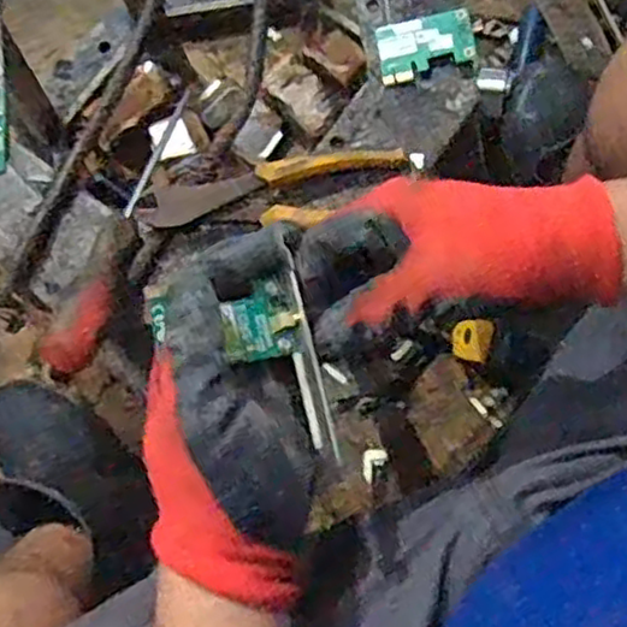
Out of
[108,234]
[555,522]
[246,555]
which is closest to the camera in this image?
[246,555]

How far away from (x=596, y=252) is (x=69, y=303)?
0.976 ft

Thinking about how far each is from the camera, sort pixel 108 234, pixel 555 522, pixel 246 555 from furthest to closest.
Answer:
pixel 108 234 > pixel 555 522 > pixel 246 555

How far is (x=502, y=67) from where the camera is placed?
0.878 meters

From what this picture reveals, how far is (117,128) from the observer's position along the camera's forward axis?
86.0cm

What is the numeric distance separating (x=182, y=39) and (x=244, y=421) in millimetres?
680

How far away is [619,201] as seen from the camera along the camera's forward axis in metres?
0.357

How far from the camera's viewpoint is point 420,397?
84.8 cm

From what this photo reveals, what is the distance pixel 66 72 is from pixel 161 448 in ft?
2.269

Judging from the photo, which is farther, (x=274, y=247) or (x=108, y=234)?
(x=108, y=234)

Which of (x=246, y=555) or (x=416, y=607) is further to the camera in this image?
(x=416, y=607)

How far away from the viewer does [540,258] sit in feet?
1.187

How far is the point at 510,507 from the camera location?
396 millimetres

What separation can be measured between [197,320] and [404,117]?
0.827ft

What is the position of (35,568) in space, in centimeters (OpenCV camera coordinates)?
(-19.1, 17.5, 59.8)

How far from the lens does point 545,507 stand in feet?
1.280

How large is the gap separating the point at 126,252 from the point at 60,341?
0.077 m

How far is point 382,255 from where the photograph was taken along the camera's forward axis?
38.5 cm

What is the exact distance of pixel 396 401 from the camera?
2.795 ft

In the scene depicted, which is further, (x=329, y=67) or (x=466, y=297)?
(x=329, y=67)

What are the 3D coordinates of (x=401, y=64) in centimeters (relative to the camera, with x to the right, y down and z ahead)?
(6.0, -16.9, 53.5)

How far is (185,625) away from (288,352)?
12.4 centimetres

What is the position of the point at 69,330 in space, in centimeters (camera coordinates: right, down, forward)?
(-13.8, 0.8, 47.7)
